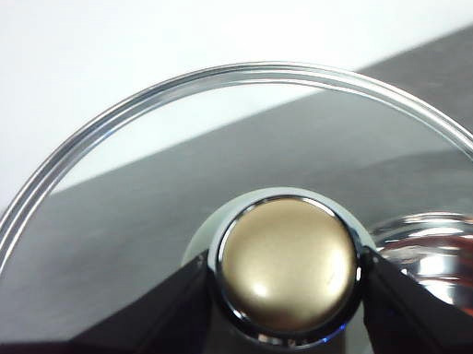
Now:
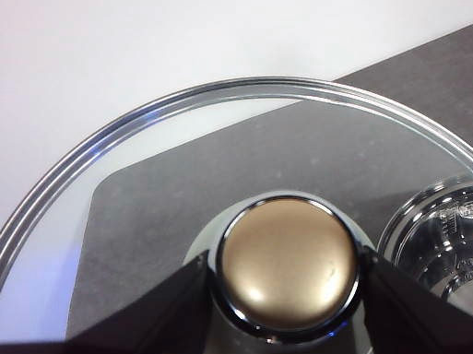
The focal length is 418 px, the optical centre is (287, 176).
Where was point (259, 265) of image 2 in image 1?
moved
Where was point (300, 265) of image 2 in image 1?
moved
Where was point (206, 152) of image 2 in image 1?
[136, 182]
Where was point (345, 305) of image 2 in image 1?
moved
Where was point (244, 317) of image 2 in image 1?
moved
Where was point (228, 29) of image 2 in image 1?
[159, 53]
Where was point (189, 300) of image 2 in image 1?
on the gripper
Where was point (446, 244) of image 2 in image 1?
hidden
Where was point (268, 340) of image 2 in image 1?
moved
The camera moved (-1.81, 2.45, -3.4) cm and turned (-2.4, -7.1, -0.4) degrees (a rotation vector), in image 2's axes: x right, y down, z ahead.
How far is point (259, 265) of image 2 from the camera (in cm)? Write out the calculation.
Match in image 1: it moved, so can't triangulate
Estimated depth ≈ 10.8 cm
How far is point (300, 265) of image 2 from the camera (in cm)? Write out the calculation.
Match in image 1: it moved, so can't triangulate
Estimated depth ≈ 10.8 cm
